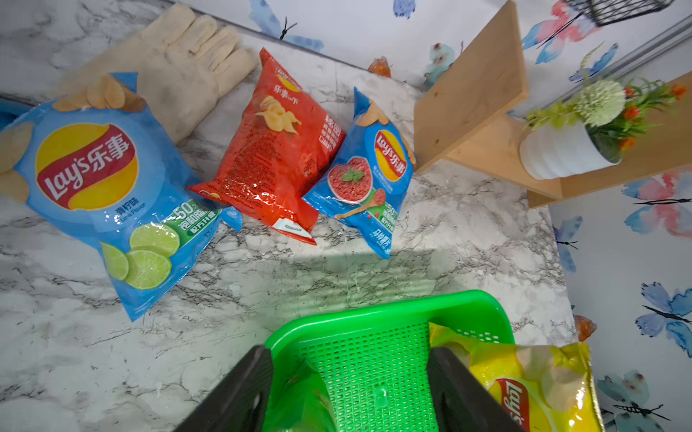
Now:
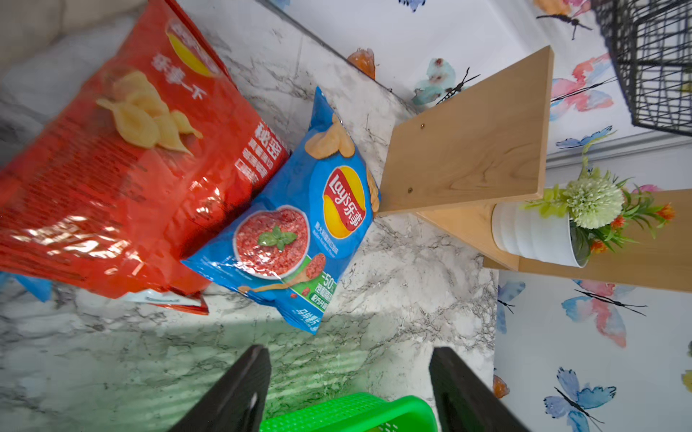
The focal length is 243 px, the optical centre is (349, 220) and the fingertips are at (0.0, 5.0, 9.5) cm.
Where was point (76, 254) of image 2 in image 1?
[257, 191]
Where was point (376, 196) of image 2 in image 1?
[411, 152]
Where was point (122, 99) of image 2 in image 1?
[266, 109]
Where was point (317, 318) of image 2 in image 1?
[388, 239]
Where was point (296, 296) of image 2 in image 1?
[371, 217]
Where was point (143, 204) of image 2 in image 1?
[280, 163]
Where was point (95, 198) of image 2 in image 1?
[263, 159]
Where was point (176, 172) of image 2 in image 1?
[293, 144]
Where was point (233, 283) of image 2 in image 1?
[331, 211]
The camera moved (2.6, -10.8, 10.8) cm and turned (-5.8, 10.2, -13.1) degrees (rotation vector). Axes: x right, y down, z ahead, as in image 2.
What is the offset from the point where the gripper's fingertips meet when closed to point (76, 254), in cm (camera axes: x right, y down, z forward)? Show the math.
Same point in image 1: (257, 191)
Lens distortion: small
Without the rotation = (257, 191) rotated by (5.8, -10.2, 13.1) degrees = (214, 134)
Parallax in x = 214 - 76 = 138 px
Pixels from centre = 214 - 349 = -135 px
Depth = (focal length * move right - pixels from centre * move ahead) / parallax = (243 * 2.6 - (-135) * 10.8) / 138 = (631.8 - (-1458)) / 138 = 2089.8 / 138 = 15.1 cm
Right of the camera = (x - centre x) * depth / focal length = (76 - 349) * 15.1 / 243 = -17.0 cm
Down from the camera = (y - centre y) * depth / focal length = (254 - 220) * 15.1 / 243 = 2.1 cm
From the fingertips = (right, down, depth) - fingertips = (-17.0, 2.1, 15.1) - (0.0, 5.0, 9.5) = (-17.0, -2.9, 5.6) cm
Would closing now pinch that exact spot? no
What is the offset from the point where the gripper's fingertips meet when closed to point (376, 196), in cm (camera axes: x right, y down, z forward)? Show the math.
Same point in image 1: (411, 152)
Lens distortion: small, but non-square pixels can throw off triangulation
Depth by eye ≈ 33.5 cm
Right of the camera ≈ 3.7 cm
Down from the camera ≈ -3.1 cm
From the fingertips = (right, down, depth) - fingertips = (3.7, -3.1, 33.5) - (0.0, 5.0, 9.5) = (3.7, -8.1, 24.0) cm
Would closing now pinch that exact spot? no
